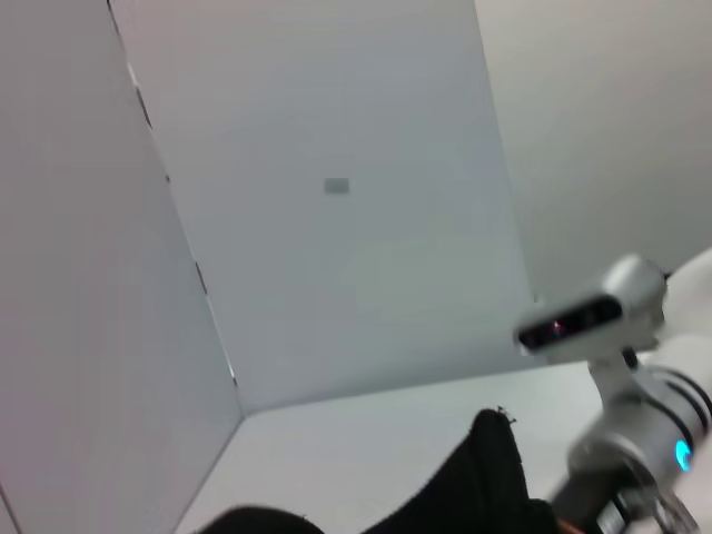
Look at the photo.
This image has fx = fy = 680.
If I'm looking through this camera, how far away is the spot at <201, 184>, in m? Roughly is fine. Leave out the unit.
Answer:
0.83
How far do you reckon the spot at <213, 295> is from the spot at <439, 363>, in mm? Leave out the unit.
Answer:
304
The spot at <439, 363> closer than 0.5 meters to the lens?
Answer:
No
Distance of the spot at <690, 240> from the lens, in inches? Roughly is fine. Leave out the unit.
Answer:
34
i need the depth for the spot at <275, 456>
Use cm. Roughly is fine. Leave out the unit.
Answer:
77
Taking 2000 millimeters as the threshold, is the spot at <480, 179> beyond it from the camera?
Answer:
No
